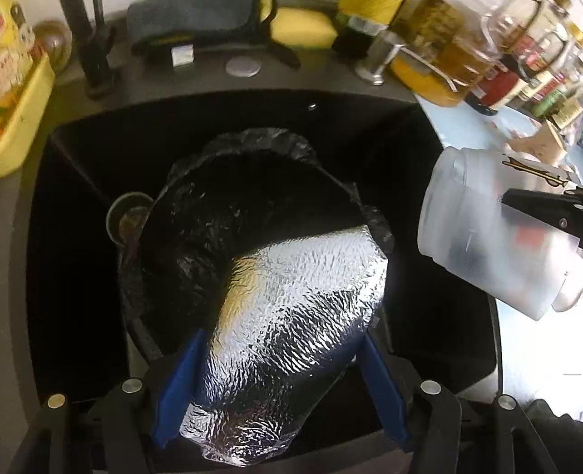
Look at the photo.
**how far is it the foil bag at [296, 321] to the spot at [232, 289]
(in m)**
0.028 m.

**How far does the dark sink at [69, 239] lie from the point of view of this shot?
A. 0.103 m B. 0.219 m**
B. 0.219 m

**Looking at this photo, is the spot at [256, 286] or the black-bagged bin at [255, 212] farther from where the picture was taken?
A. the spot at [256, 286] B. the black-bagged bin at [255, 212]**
B. the black-bagged bin at [255, 212]

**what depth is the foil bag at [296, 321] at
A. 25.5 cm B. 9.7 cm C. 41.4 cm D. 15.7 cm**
B. 9.7 cm

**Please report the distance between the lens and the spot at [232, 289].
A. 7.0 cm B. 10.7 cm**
B. 10.7 cm

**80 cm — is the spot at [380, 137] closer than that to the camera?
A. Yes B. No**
A. Yes

